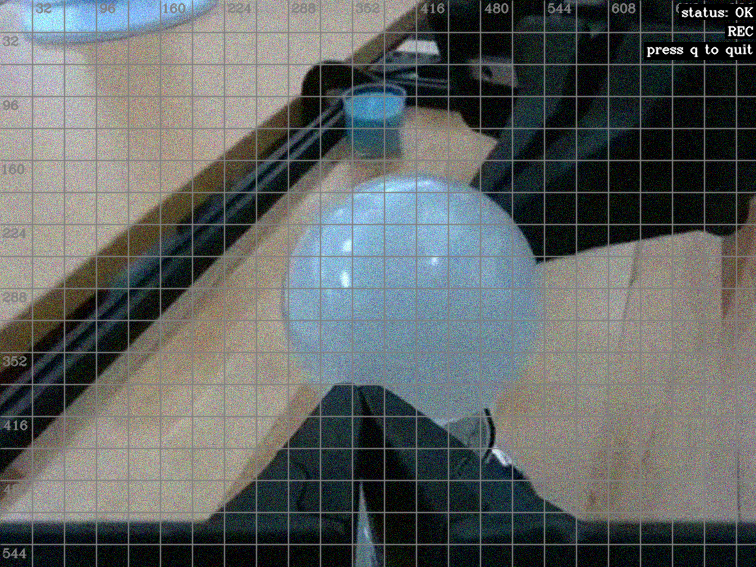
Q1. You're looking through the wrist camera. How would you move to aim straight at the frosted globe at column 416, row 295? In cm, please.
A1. Right 1.2 cm; up 1.9 cm.

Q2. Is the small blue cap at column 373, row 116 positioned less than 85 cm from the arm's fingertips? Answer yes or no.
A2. Yes.

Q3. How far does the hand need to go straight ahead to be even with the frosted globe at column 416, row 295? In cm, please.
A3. Approx. 1.2 cm.

